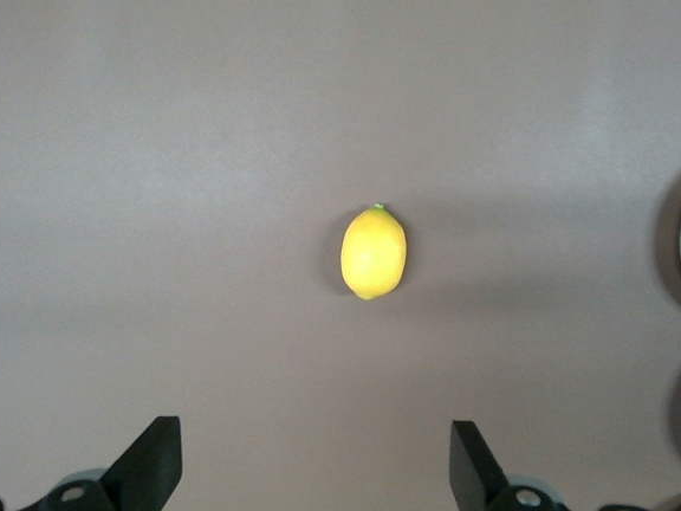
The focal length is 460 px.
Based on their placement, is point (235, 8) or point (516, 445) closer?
point (235, 8)

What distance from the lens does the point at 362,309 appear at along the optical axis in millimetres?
495

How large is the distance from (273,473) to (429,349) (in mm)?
231

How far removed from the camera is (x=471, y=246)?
484mm

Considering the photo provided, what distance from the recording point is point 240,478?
522 millimetres

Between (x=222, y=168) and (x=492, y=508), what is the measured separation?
0.432m

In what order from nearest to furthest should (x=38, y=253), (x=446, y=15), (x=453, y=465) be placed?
1. (x=453, y=465)
2. (x=446, y=15)
3. (x=38, y=253)

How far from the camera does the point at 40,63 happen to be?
466 mm

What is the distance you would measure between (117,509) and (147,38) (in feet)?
1.539

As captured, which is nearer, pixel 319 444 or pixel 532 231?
pixel 532 231

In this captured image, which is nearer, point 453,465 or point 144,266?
point 453,465

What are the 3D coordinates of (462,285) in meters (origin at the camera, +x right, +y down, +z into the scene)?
(0.131, 0.033, 0.489)

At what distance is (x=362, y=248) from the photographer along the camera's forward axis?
0.431 meters

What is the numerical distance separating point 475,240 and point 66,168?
43.4 cm

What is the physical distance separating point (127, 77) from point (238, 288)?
0.788 feet

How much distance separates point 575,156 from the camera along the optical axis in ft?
1.540

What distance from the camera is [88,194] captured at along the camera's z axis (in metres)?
0.482

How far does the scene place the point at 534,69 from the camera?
1.507 ft

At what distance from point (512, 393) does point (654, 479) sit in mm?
202

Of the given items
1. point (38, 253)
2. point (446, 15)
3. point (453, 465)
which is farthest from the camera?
point (38, 253)

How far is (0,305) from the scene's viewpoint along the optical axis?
499 mm

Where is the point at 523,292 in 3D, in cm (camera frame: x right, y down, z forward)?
(19.7, 4.0, 48.9)

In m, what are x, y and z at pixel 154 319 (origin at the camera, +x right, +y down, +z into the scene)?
(-0.203, 0.071, 0.499)
